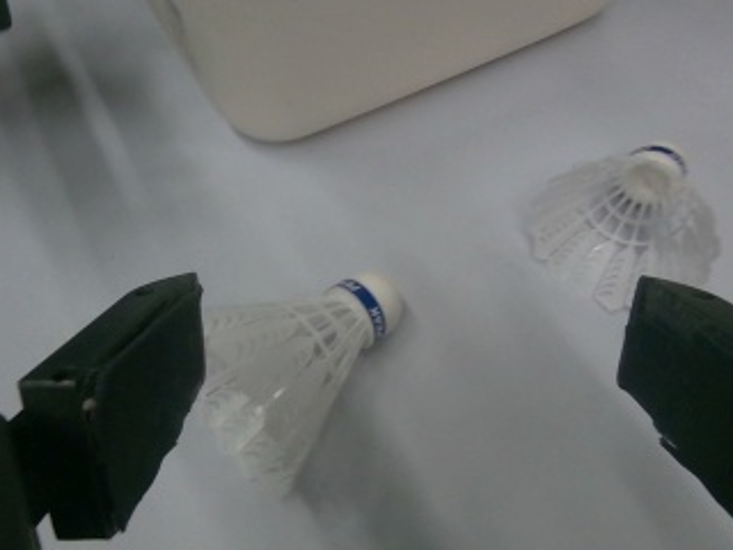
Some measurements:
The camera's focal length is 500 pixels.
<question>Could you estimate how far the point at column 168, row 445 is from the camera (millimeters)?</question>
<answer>It's 77mm away.</answer>
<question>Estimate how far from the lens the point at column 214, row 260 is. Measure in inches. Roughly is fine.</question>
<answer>Looks like 8in.</answer>
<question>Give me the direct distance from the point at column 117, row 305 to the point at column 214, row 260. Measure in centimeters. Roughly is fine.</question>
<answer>roughly 14cm</answer>
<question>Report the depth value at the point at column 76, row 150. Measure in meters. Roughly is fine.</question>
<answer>That's 0.24m.</answer>
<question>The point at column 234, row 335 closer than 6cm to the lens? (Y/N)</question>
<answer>N</answer>
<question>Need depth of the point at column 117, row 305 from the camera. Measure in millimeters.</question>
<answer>Looks like 77mm.</answer>
